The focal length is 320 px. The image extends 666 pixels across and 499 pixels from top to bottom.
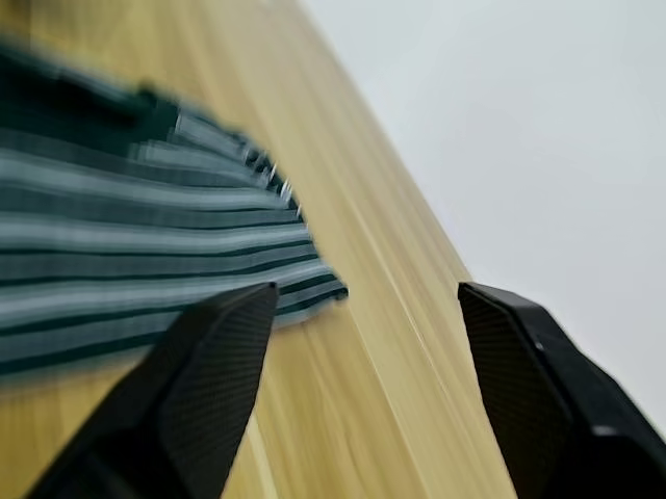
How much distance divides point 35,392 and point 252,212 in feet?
0.61

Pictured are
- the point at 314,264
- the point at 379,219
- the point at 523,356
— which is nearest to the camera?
the point at 523,356

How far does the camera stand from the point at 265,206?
0.30m

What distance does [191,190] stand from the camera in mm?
250

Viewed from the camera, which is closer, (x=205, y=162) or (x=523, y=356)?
(x=523, y=356)

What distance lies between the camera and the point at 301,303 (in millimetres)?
267

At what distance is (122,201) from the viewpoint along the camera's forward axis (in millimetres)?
209

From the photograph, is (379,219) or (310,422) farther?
(379,219)

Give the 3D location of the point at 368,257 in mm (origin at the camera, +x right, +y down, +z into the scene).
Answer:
(41, -12, 400)

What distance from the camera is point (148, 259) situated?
0.669 ft

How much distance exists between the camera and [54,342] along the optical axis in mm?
153

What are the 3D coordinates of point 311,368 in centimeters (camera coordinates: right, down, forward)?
(-1.9, 8.0, 24.8)

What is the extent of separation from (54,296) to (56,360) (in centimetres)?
3.2

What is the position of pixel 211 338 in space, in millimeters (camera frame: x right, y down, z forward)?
(-24, 14, 62)

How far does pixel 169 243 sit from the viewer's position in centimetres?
21.8

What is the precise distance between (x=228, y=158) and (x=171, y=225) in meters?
0.10

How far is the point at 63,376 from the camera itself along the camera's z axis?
15.1 cm

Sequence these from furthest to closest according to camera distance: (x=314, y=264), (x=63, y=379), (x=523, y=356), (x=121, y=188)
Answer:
(x=314, y=264) > (x=121, y=188) > (x=63, y=379) > (x=523, y=356)

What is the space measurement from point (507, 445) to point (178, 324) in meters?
0.08

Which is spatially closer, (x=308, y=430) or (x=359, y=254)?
(x=308, y=430)

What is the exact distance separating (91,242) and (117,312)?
0.04 metres

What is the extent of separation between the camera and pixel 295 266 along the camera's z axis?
11.22 inches

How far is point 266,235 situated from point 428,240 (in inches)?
14.99
